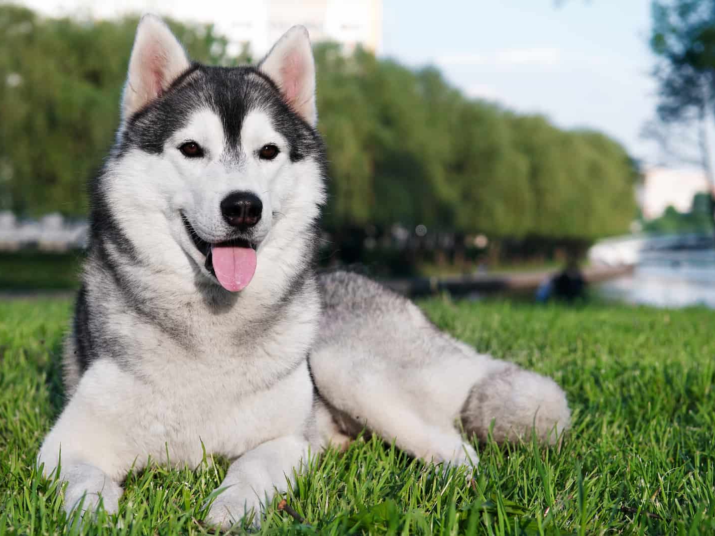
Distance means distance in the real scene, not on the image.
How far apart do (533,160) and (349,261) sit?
685 inches

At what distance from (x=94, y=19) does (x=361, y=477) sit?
77.5ft

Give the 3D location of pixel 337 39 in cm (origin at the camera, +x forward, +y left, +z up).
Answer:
(2857, 86, 991)

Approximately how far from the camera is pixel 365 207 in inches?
1081

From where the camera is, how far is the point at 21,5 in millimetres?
21941

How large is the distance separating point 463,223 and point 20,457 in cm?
3300

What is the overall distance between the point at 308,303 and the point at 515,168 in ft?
117

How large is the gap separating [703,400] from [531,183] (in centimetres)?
3867

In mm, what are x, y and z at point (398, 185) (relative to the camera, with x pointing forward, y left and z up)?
(29251, -1835, 3644)

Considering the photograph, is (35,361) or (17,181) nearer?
(35,361)

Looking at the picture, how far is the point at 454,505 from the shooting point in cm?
231

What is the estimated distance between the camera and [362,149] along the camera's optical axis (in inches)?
1088

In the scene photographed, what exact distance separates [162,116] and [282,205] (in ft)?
2.31

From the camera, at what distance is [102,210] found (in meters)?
3.10

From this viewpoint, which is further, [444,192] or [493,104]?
[493,104]

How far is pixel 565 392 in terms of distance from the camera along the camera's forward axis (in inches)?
146

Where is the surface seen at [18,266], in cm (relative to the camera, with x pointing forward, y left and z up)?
(2861, 1490, 8)

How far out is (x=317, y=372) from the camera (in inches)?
138

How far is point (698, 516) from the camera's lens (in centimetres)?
225

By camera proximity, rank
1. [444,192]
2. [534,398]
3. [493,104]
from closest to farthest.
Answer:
[534,398], [444,192], [493,104]

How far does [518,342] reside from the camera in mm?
5842

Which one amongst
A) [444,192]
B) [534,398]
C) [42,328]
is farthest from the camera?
[444,192]

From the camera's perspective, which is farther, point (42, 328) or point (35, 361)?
point (42, 328)
